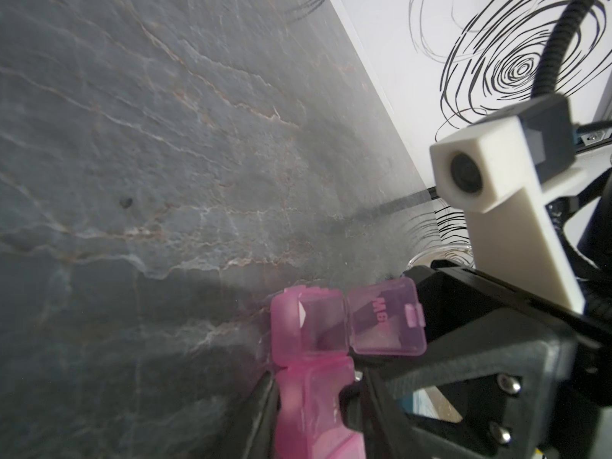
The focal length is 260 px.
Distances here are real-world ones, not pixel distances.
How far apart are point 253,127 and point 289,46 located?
10.5 centimetres

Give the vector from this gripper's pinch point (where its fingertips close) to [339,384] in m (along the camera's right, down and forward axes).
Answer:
(0.009, 0.007, 0.008)

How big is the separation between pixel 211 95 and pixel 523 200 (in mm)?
141

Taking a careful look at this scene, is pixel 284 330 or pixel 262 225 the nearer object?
pixel 284 330

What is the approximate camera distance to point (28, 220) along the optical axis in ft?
0.20

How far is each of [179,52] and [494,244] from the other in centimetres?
16.7

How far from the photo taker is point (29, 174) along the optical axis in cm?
6.4

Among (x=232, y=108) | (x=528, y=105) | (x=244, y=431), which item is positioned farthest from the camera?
(x=232, y=108)

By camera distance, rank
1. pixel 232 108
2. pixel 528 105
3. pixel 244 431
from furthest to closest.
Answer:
1. pixel 232 108
2. pixel 528 105
3. pixel 244 431

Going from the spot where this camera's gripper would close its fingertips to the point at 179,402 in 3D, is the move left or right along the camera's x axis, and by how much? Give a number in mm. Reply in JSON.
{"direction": "left", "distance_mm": 42}

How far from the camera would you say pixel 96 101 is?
3.15 inches

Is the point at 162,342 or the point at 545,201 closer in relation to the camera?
the point at 162,342

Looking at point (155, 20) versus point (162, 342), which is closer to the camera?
point (162, 342)

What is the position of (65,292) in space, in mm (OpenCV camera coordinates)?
(-57, 14, 64)

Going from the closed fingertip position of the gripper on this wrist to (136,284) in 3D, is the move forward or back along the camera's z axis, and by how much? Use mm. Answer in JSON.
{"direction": "back", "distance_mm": 18}

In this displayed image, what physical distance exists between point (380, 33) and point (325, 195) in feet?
1.20

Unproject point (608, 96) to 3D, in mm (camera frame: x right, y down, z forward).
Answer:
(646, -266, 519)

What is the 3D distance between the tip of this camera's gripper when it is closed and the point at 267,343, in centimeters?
2.7

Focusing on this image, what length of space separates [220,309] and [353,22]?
454mm

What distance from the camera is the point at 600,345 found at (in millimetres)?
88

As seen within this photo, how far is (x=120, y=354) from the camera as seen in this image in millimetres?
69

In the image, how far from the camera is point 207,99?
4.63 inches

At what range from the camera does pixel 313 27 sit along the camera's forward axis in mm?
260

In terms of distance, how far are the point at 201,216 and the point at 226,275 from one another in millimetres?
23

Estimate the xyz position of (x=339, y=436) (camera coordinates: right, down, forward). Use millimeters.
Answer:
(13, 74, 97)

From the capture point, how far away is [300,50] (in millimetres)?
216

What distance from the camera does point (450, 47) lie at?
1.435ft
